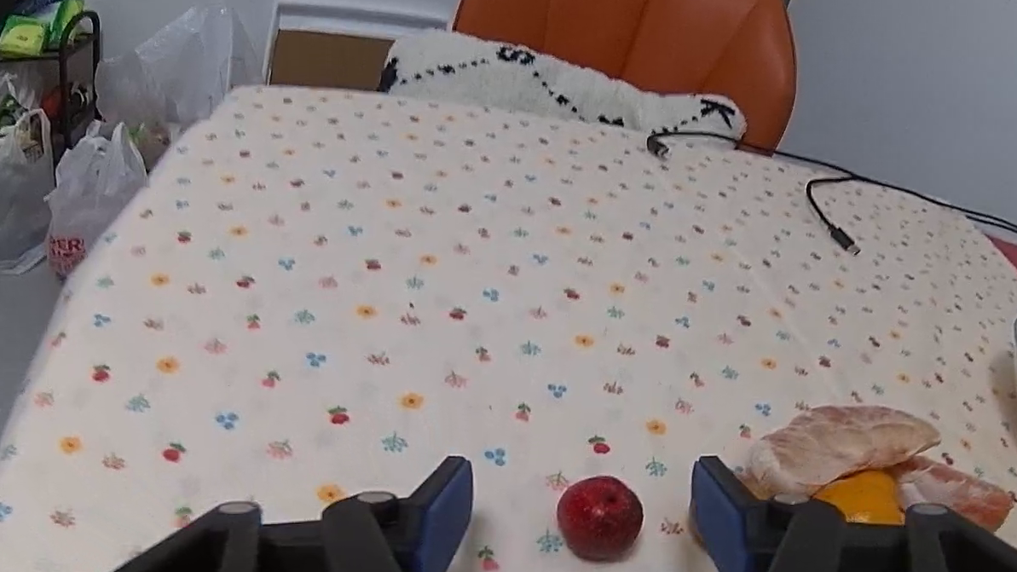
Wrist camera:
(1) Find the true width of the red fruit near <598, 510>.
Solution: Roughly 2.5 cm.
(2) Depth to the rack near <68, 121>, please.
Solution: Roughly 111.0 cm.
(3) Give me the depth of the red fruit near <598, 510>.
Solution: Roughly 17.5 cm.
